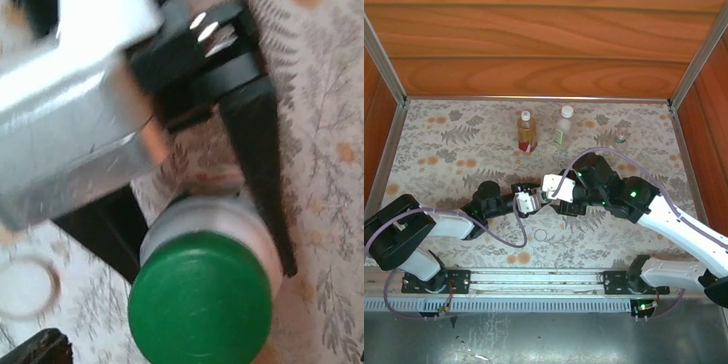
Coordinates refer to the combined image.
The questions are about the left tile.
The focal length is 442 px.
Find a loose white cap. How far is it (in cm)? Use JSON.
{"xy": [25, 287], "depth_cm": 29.2}
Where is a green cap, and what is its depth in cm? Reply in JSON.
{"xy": [199, 305], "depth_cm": 11.5}
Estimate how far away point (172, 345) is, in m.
0.118
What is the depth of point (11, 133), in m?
0.084
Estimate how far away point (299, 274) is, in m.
0.370
